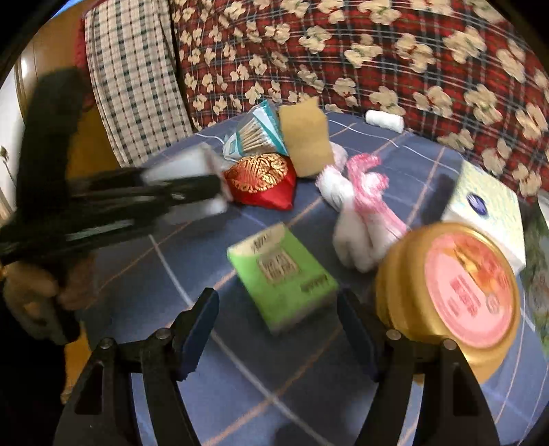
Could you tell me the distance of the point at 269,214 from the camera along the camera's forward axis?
205 mm

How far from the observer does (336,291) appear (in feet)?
0.41

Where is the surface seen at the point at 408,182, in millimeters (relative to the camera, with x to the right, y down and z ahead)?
(164, -67, 221)

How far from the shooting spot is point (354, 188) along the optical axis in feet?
0.49

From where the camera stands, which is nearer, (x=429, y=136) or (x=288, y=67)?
(x=429, y=136)

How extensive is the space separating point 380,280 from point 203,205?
0.439 feet

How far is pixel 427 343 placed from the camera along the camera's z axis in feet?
0.21

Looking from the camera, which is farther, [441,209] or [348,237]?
[441,209]

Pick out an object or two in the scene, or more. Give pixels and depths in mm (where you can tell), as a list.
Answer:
- tissue box (484, 209)
- tan sponge (305, 136): 168 mm
- green tissue pack (281, 271): 131 mm
- pink lid (450, 281): 82 mm
- cotton swab packet (256, 136): 207 mm
- white block (182, 168): 138 mm

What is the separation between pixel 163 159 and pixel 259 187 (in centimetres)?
26.1

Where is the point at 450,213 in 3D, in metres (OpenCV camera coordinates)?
(0.144, -0.019, 0.131)

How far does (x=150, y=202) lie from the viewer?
0.313 feet

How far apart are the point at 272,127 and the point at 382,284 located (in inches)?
6.82

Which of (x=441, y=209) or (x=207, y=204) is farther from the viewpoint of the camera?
(x=441, y=209)

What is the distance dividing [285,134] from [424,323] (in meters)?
0.17

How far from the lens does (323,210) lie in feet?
0.66

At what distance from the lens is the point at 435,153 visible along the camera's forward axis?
0.27 meters

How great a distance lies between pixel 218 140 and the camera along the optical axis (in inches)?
13.90
